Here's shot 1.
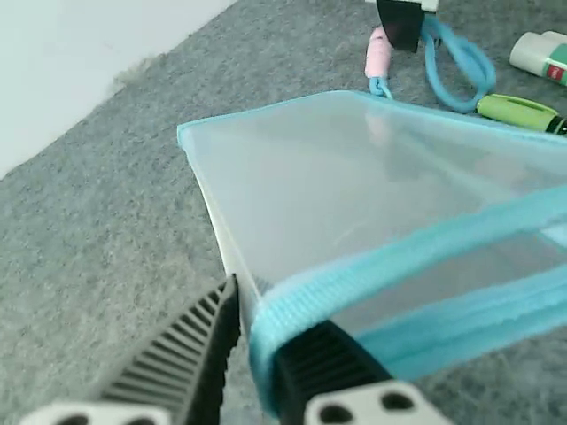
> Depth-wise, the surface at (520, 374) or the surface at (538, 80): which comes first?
The surface at (520, 374)
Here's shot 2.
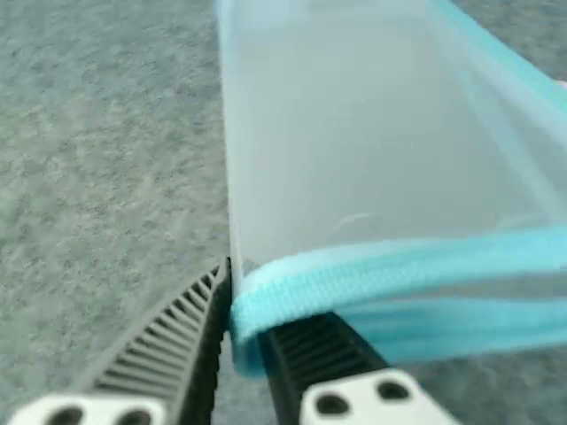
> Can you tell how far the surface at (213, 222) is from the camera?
Around 20.0 cm
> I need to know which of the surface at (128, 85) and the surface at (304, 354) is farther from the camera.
The surface at (128, 85)
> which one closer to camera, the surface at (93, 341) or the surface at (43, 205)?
The surface at (93, 341)
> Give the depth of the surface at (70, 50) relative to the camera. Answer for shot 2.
Around 27.7 cm
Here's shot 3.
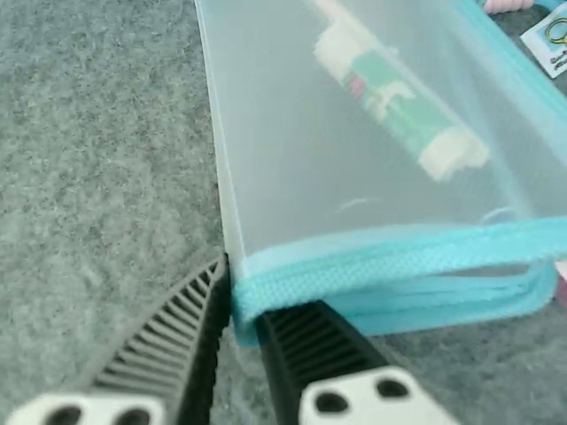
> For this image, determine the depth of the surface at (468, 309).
Around 14.6 cm
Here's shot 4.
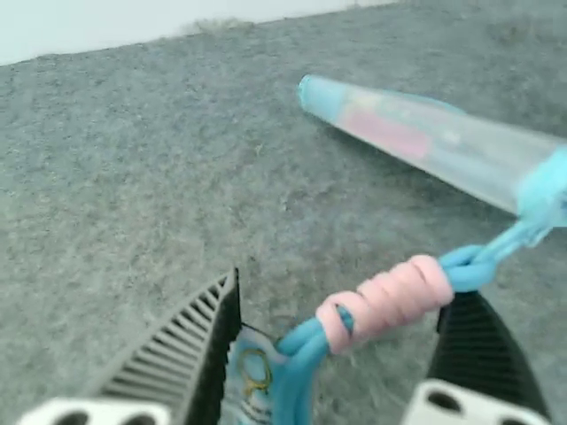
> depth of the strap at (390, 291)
Around 11.3 cm
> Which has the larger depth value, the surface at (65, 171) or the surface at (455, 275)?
The surface at (65, 171)
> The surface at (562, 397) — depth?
Around 18.1 cm
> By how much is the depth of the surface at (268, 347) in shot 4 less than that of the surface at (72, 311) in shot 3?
4.2 cm
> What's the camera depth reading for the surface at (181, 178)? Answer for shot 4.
Around 24.2 cm
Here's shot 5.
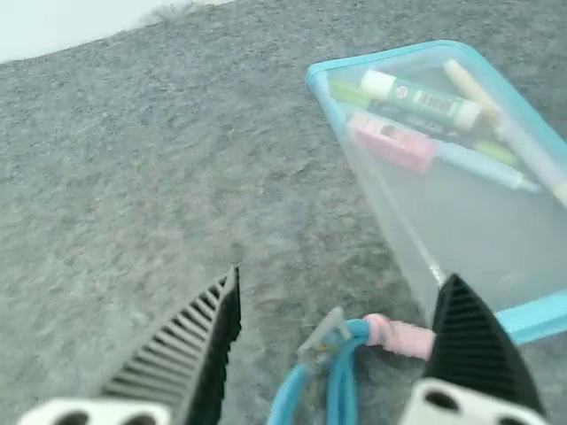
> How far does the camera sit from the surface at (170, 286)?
Around 21.0 cm
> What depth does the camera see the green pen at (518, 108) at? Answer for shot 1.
Around 19.2 cm
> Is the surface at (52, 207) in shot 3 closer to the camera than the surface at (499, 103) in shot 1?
Yes
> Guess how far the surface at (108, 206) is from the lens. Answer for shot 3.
Around 17.1 cm
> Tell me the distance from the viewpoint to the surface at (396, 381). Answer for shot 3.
Around 7.5 cm
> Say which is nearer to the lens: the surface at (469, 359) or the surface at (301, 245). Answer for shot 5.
The surface at (469, 359)
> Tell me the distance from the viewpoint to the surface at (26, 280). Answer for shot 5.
Around 21.9 cm
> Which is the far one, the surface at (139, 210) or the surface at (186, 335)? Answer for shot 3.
The surface at (139, 210)
